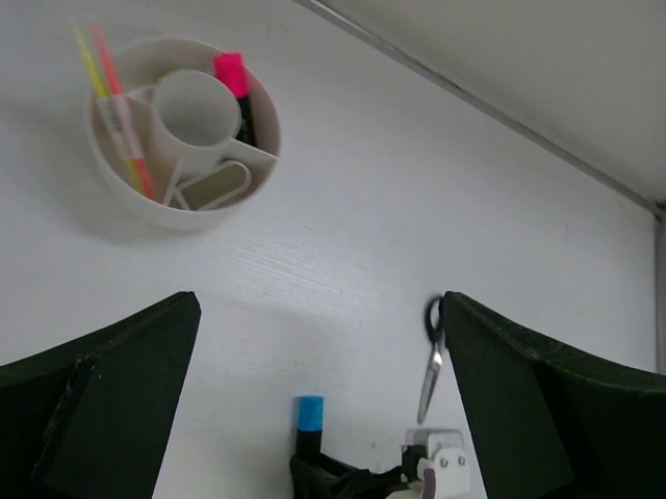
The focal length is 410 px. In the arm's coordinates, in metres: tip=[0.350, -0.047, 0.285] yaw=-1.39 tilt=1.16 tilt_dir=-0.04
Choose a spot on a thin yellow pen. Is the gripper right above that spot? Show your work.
Thin yellow pen: pixel (98, 85)
Going straight down, the gripper lands at: (201, 327)
Offset right in the picture ≈ -0.099 m
Offset up in the picture ≈ 0.165 m
Picture right, in the arm's axes = (cos(yaw), sin(yaw)) = (cos(-1.39), sin(-1.39)) = (0.180, -0.984)
Picture up, in the arm's axes = (-sin(yaw), cos(yaw)) = (0.984, 0.180)
Move = offset right × picture right + offset up × picture up = -0.099 × (0.180, -0.984) + 0.165 × (0.984, 0.180) = (0.145, 0.127) m
Target = tip + move = (0.350, -0.047) + (0.145, 0.127) = (0.495, 0.080) m
Length of the move = √(0.145² + 0.127²) = 0.193 m
Lined up (within 0.02 m)? 0.193 ≥ 0.02, so no
